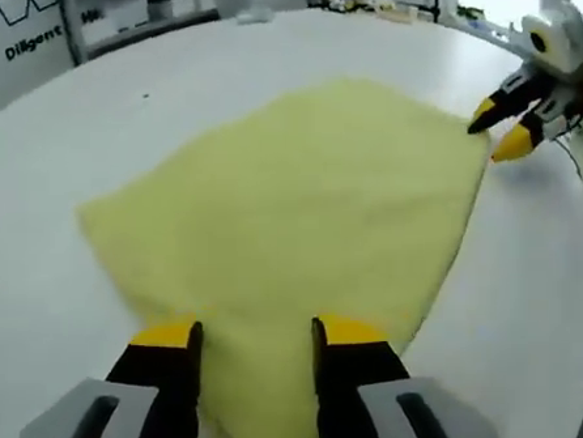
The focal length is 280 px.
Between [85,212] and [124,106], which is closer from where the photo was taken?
[85,212]

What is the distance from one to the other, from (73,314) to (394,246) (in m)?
0.20

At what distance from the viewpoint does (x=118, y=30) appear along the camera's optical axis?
143.3 cm

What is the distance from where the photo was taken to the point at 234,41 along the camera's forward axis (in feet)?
1.82

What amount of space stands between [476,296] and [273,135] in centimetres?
20.8

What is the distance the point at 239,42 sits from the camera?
0.55 meters

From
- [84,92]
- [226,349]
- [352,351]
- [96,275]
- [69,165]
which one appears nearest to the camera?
[352,351]

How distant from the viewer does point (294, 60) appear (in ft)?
1.39

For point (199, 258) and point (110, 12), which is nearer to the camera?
point (199, 258)

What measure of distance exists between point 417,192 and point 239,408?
186 mm

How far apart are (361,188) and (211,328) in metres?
0.14

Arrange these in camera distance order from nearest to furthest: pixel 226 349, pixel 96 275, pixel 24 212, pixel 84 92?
pixel 226 349 → pixel 96 275 → pixel 24 212 → pixel 84 92

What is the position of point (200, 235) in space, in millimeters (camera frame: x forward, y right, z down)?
(163, -55, 11)

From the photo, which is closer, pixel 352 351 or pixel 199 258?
pixel 352 351

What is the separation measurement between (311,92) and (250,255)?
0.24m

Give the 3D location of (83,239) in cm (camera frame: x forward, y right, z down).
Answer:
(16.0, -14.9, 1.9)

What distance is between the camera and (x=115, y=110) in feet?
1.00

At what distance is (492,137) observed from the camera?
0.890 feet

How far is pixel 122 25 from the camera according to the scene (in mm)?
1433

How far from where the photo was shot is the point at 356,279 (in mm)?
150

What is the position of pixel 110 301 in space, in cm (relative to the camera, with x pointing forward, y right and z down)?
(13.3, -10.4, 5.1)

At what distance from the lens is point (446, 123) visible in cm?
28.3

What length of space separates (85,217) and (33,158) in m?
0.19
